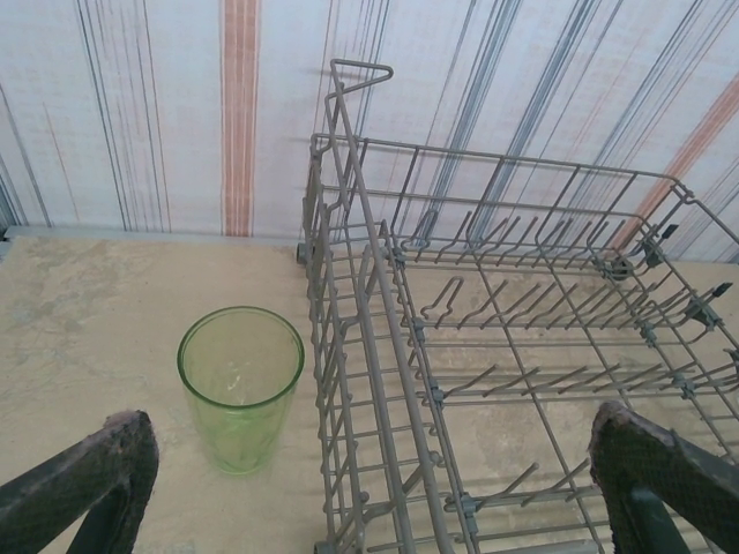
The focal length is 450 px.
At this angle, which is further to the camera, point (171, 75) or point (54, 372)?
point (171, 75)

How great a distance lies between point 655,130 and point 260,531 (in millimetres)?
663

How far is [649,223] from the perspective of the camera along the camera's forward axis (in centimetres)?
67.0

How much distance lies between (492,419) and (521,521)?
9.7 cm

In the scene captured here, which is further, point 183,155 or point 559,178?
point 559,178

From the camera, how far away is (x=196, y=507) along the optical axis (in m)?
0.357

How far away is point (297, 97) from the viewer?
0.494m

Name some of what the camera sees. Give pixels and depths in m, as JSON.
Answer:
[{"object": "dish rack", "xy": [497, 154], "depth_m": 0.589}, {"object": "green cup", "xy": [240, 387], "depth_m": 0.382}]

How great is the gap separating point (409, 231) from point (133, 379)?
15.61 inches

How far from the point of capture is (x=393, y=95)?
0.510m

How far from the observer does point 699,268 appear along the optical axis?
77.5 cm

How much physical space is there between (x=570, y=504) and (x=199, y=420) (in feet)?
1.141

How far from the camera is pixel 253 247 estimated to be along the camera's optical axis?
57.6cm

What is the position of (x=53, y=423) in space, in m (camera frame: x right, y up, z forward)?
(-0.265, -0.127, 0.380)

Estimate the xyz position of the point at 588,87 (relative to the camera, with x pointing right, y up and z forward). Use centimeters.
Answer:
(27.0, 22.6, 53.9)

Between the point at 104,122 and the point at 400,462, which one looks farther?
the point at 104,122

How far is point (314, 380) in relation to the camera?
45.6 cm

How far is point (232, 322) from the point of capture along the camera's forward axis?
1.091 feet
